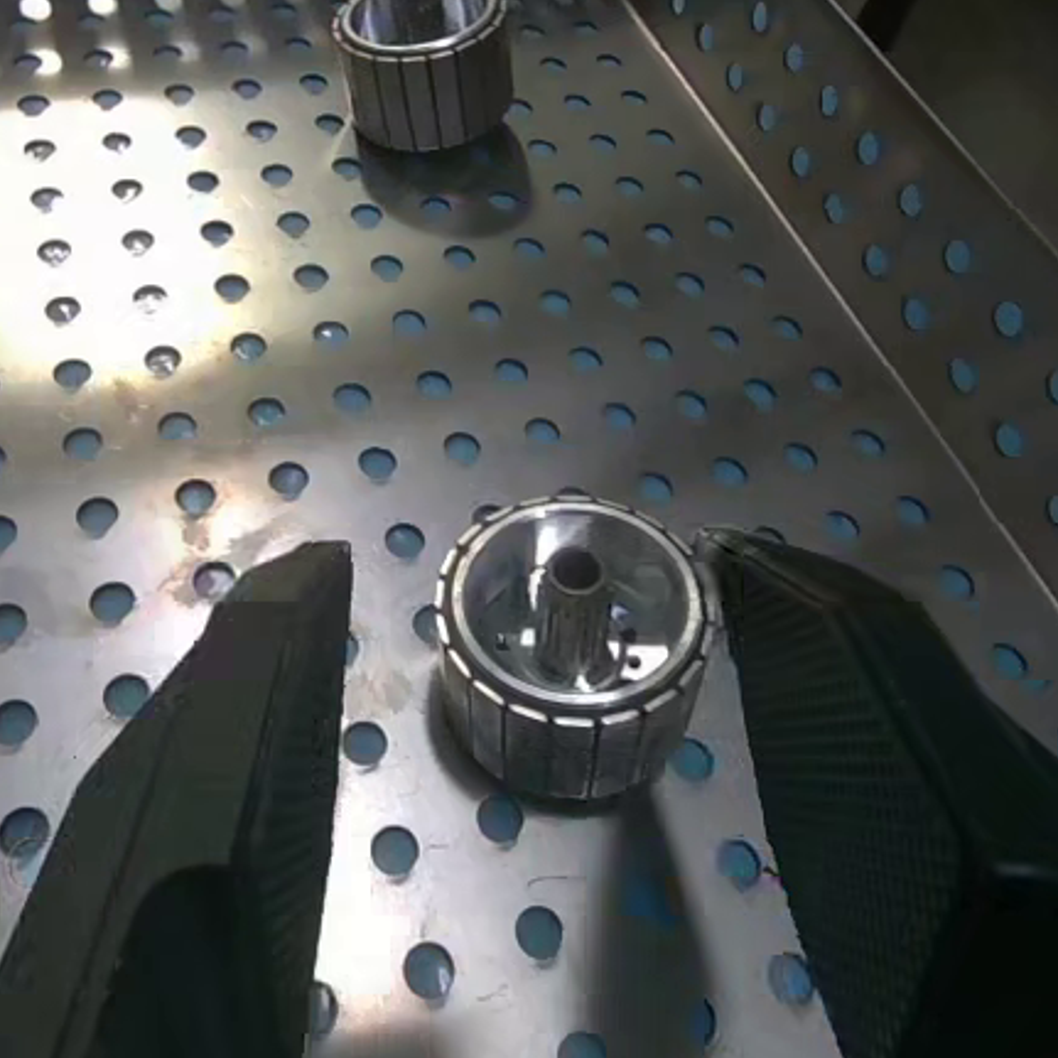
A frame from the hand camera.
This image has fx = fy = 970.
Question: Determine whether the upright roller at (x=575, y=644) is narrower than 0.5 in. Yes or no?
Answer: No.

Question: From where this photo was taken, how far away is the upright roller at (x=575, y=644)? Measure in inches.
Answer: Maybe 4.8 in.

